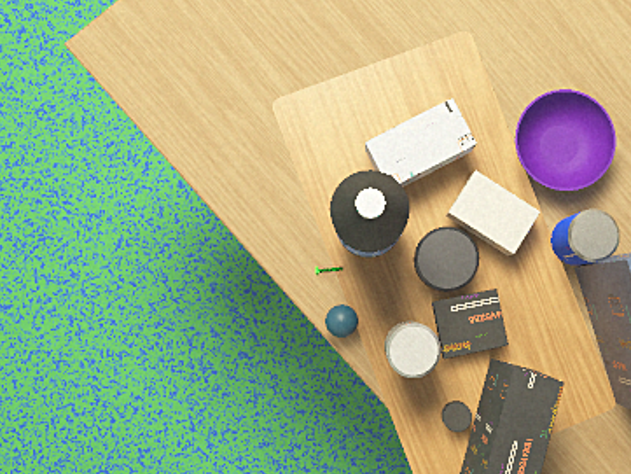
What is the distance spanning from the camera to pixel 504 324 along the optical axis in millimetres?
1311

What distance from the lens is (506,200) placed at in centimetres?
129.2

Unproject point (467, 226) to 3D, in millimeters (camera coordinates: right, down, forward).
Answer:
(199, -14, 1311)

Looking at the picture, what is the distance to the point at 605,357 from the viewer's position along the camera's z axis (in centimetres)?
130.5

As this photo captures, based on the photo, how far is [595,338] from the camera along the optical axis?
1.330 m

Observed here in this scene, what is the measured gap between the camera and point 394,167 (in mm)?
1285

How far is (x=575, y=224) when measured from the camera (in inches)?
47.99

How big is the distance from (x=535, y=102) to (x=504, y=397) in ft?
1.331

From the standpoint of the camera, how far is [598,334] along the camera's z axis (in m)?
1.307

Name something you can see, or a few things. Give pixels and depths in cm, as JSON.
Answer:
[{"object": "box", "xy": [469, 324], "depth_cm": 131.2}, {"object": "can", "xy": [413, 348], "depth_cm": 121.9}]

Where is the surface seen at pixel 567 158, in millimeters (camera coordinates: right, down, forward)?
(340, -107, 1342)

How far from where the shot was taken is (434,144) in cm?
128.4
